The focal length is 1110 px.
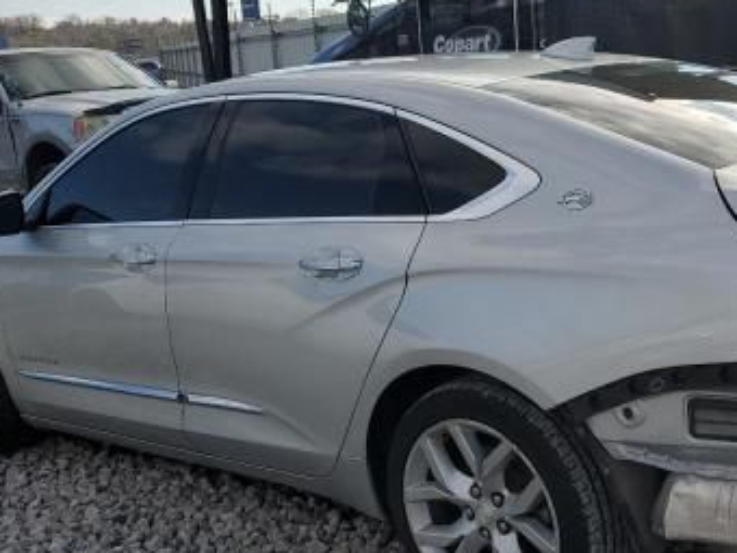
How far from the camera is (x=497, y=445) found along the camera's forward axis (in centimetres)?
301

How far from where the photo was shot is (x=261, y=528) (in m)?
4.06

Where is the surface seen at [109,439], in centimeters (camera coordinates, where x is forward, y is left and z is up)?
(444, 101, -64)

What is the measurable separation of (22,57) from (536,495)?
32.1 feet

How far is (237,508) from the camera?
4.24 metres

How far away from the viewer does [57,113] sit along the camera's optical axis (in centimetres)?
1043

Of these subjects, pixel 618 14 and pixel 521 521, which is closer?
pixel 521 521

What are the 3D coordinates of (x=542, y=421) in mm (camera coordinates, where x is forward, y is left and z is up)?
(2856, -453, -377)

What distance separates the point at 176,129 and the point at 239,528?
1.47 m

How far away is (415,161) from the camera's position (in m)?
3.29

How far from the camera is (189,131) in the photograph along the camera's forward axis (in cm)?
411

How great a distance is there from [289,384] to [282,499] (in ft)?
2.94

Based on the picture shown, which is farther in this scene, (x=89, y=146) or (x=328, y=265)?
(x=89, y=146)

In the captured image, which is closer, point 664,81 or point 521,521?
point 521,521

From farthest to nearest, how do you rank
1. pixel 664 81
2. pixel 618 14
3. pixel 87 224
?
pixel 618 14, pixel 87 224, pixel 664 81

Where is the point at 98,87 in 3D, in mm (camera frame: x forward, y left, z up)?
(11358, 2634, 1844)

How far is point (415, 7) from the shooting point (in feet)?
23.3

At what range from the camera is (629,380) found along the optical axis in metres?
2.69

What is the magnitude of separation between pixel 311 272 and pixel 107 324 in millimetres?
1153

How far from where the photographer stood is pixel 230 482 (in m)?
4.47

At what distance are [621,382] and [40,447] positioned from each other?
3288 millimetres

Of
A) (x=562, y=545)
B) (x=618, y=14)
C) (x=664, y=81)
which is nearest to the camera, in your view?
(x=562, y=545)

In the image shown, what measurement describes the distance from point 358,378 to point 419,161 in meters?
0.66
